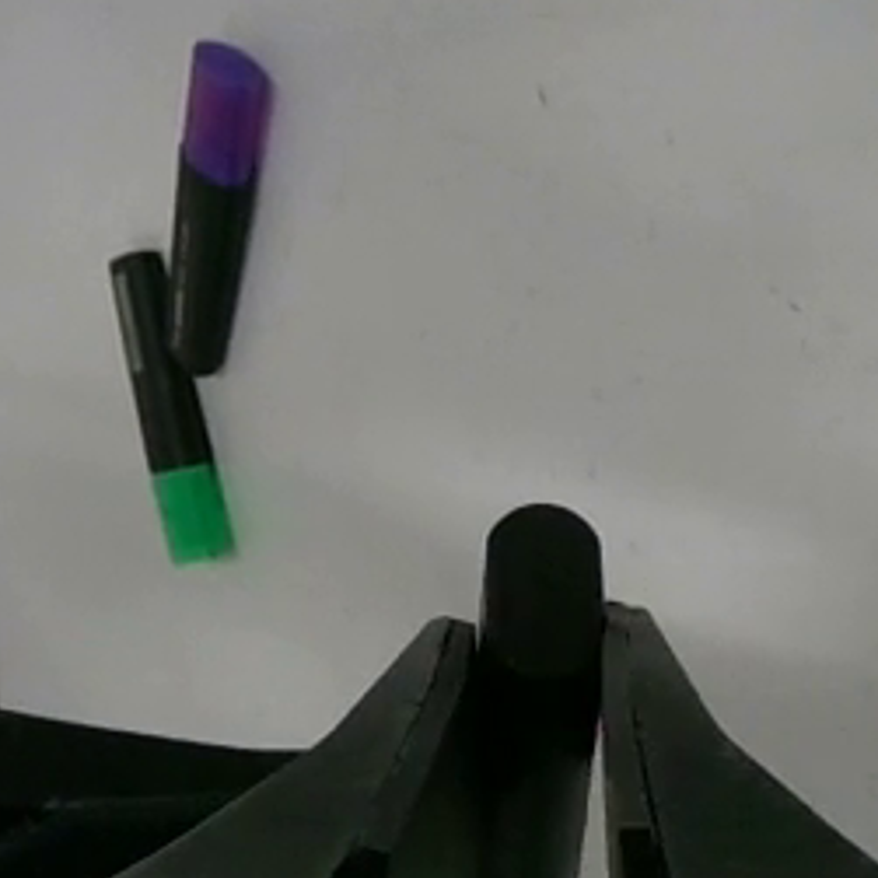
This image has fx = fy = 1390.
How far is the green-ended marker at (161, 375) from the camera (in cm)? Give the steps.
Real size ≈ 10.2 cm
Endpoints: (133, 253), (204, 559)
Size in pixels = √((204 − 133)² + (559 − 253)²) = 314 px
Distance from the camera = focal length × real size ÷ size in pixels = 1390 × 10.2 ÷ 314 = 45.2 cm
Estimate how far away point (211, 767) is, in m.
0.198
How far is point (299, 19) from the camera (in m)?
0.362
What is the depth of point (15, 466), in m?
0.596
